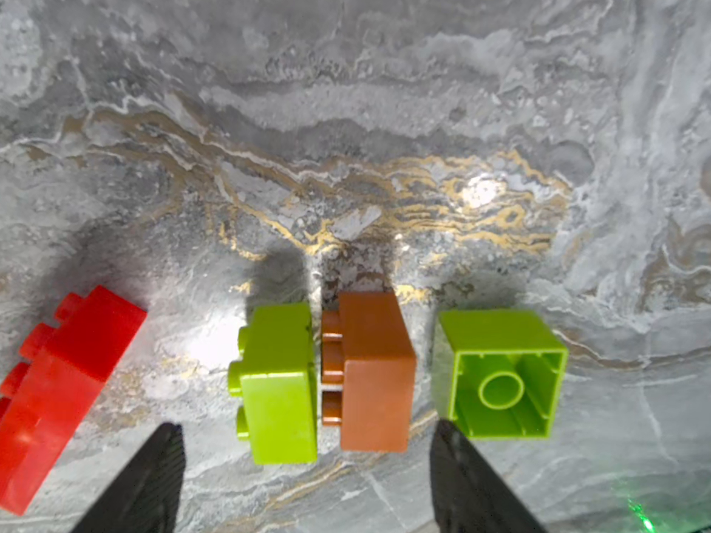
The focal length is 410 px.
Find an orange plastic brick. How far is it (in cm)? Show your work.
Pixel: (369, 357)
Opposite edges: (322, 372), (415, 372)
Size in the image = 415 - 322 = 93 px
True size: about 2.5 cm
Depth = focal length * true size / size in the image = 410 * 2.5 / 93 = 11.0 cm
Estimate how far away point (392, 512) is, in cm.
17.3
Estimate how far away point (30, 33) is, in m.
0.11
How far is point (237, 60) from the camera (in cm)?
11.4
